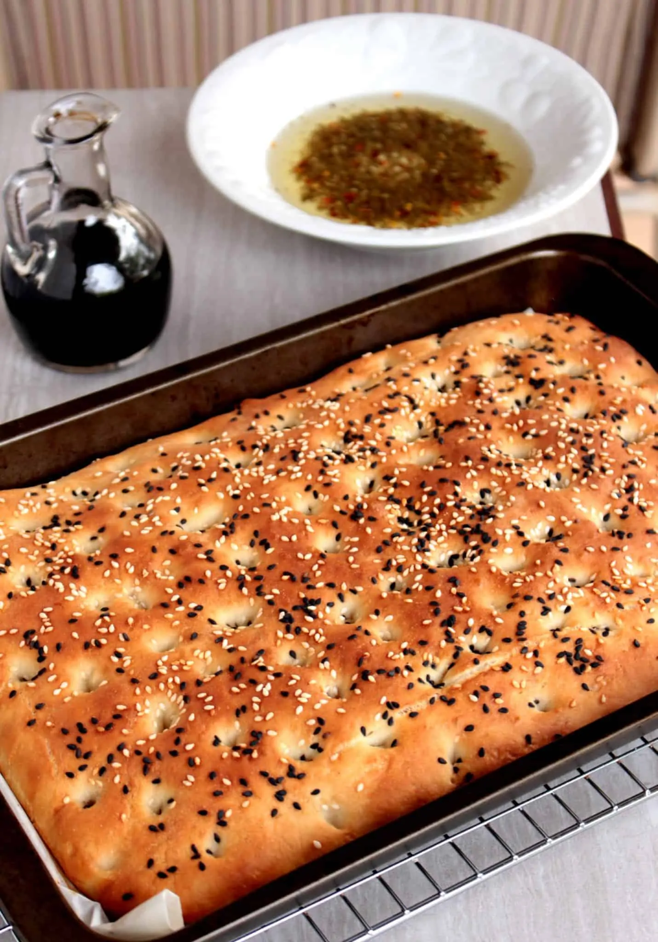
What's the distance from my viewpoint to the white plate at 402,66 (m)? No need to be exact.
Roughly 0.92 meters.
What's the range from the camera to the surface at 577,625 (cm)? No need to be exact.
Roughly 66 centimeters.
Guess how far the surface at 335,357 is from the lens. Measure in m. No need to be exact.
Roughly 0.76 meters.
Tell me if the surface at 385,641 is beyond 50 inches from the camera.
No.
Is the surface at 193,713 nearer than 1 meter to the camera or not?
Yes.
